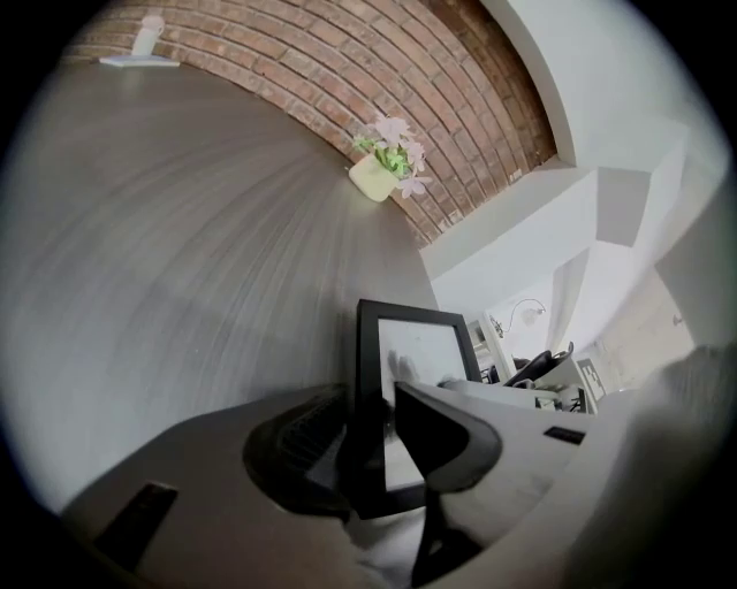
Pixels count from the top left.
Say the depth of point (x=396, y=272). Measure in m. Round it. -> Roughly 0.27 m from the viewpoint.
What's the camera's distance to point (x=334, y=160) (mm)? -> Depth: 364 mm.
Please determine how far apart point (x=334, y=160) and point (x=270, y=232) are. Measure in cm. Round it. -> About 37 cm apart.
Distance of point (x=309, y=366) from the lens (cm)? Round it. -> The camera is 10 cm from point (x=309, y=366).
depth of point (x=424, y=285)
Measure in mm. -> Maybe 334 mm.
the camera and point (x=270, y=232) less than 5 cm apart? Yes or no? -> no
